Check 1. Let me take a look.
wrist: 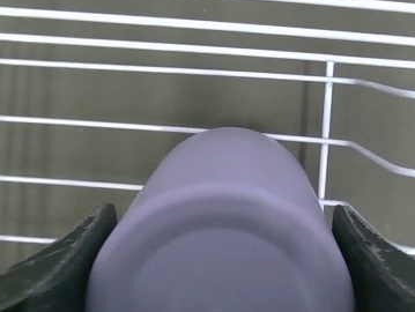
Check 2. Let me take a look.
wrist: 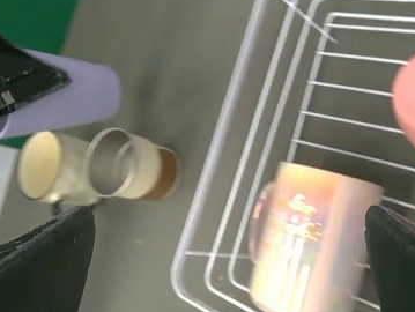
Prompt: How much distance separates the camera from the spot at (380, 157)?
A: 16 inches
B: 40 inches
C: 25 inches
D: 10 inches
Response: A: 16 inches

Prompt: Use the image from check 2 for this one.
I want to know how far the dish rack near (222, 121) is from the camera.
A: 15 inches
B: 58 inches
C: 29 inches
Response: A: 15 inches

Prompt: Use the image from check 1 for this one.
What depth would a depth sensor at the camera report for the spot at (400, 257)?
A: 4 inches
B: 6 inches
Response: A: 4 inches

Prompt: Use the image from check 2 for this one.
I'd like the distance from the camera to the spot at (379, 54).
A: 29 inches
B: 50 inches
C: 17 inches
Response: C: 17 inches

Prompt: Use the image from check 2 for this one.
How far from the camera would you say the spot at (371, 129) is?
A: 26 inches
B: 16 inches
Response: B: 16 inches

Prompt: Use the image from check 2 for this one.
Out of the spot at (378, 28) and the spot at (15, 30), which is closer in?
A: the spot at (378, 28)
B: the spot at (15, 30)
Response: A: the spot at (378, 28)

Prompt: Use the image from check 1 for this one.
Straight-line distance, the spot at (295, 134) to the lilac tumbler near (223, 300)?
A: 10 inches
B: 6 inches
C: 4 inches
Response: B: 6 inches

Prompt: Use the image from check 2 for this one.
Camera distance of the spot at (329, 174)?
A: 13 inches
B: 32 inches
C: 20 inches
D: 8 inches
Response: A: 13 inches

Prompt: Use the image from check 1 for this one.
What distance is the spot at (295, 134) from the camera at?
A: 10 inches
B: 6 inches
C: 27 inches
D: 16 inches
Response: A: 10 inches

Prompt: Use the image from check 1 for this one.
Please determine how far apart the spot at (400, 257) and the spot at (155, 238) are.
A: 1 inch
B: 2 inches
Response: B: 2 inches

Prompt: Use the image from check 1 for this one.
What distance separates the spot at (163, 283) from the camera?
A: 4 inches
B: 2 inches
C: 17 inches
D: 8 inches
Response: A: 4 inches

